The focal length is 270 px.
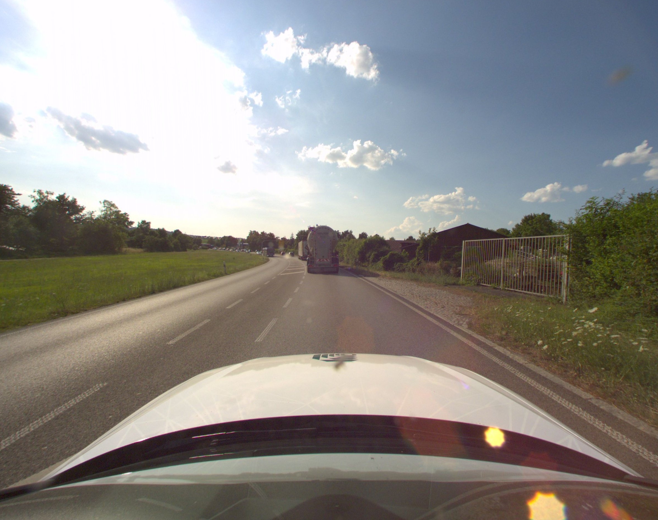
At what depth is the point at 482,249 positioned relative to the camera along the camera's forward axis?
1622 cm

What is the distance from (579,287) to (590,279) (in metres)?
0.68

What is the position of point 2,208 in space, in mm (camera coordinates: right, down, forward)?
(-56096, -8752, 46353)

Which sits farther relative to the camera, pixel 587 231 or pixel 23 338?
pixel 587 231

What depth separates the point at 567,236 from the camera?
9433mm

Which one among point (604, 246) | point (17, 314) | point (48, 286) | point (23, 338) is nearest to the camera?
point (23, 338)

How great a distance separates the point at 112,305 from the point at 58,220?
7195 cm

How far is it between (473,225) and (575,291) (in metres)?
38.9

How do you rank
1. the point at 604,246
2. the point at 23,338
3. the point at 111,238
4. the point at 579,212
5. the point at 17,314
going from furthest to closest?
1. the point at 111,238
2. the point at 579,212
3. the point at 604,246
4. the point at 17,314
5. the point at 23,338

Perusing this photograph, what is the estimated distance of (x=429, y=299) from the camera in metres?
9.10

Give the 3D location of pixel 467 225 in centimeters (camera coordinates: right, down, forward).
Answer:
(2387, -581, 4594)

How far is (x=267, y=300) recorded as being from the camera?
8909 millimetres

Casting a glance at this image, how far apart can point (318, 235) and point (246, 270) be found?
29.3 ft

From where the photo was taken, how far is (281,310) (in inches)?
286

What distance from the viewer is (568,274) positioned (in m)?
9.70

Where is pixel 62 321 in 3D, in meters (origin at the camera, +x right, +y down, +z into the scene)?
(-6.45, 1.48, 6.62)

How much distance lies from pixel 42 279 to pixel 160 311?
19984mm

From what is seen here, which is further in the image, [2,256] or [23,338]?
[2,256]

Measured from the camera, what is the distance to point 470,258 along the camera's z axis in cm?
1526

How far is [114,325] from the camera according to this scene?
20.0ft

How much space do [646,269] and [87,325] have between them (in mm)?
12018

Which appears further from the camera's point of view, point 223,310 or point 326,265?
point 326,265

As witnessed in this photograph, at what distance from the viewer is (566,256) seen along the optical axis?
934 centimetres
